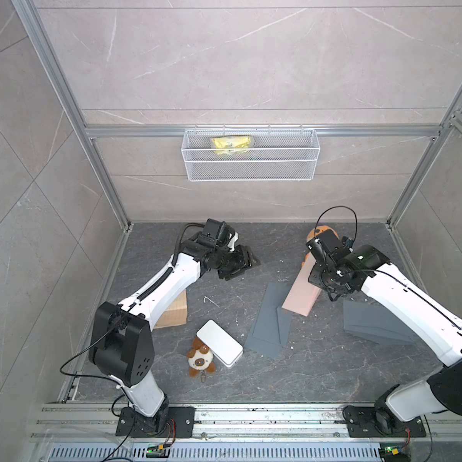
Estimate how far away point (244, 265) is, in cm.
74.1
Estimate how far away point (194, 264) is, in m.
0.589
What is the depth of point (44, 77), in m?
0.787
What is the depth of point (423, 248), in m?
1.097
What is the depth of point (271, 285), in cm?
103.3
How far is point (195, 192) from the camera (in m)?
1.161
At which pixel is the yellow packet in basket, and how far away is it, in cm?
(225, 145), 85.5 cm
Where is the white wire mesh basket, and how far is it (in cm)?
(215, 154), 90.7 cm
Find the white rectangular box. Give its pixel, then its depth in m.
(223, 346), 0.834 m
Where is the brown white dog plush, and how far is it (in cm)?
(201, 357), 82.9 cm
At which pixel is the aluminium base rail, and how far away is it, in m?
(64, 433), 0.738 m
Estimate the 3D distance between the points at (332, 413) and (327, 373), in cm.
10.4
